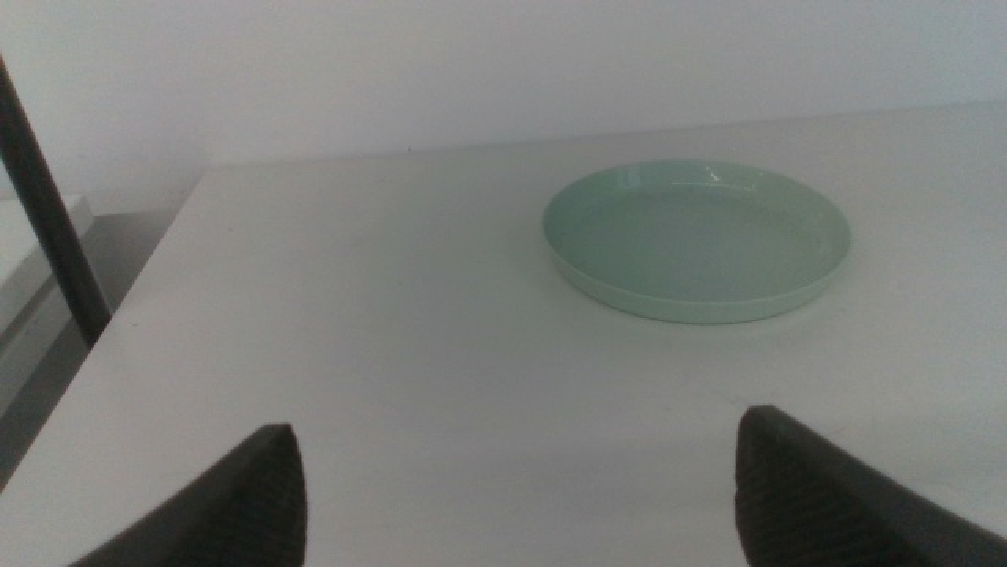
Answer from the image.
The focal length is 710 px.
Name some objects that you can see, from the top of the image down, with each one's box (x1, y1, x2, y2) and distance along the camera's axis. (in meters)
- black metal pole: [0, 55, 110, 346], 0.375 m
- green plate: [544, 161, 850, 324], 0.466 m

